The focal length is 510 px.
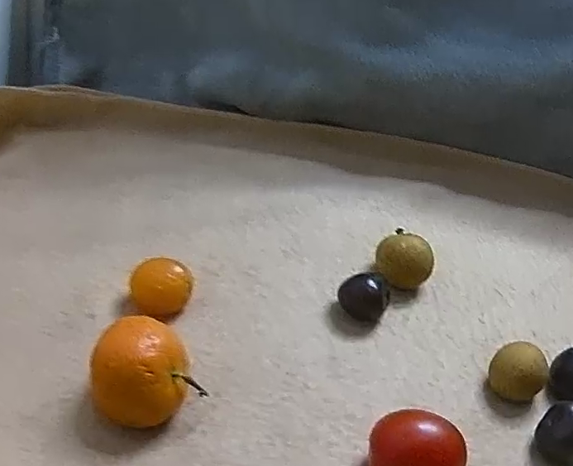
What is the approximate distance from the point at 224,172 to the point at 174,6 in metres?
0.12

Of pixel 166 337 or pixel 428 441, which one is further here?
pixel 166 337

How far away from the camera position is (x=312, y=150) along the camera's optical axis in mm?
330

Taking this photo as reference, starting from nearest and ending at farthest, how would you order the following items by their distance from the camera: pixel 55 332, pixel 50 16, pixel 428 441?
pixel 428 441
pixel 55 332
pixel 50 16

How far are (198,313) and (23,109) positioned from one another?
0.21m

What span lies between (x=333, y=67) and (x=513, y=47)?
0.11 m

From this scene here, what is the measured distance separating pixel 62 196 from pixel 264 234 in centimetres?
12.0

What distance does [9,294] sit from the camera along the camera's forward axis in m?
0.21

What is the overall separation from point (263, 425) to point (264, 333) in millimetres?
45

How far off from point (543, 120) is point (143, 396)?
0.29 metres

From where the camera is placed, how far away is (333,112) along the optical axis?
1.065 ft

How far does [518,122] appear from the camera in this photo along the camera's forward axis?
30.6cm

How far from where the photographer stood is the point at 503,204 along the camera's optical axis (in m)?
0.32

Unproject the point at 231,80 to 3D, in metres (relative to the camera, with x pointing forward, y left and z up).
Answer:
(0.327, 0.040, 0.101)

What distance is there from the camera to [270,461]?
15.8cm

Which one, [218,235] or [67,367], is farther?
[218,235]

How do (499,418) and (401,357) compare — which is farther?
(401,357)

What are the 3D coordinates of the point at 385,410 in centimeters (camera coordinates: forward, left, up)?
(18.0, -3.6, -6.6)

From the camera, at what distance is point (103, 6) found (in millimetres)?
312

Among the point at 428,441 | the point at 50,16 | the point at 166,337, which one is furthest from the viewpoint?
the point at 50,16

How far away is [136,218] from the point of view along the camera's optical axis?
26.0 cm

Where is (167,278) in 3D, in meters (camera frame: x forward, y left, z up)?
(0.206, 0.049, -0.017)

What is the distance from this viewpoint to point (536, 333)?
0.732 ft
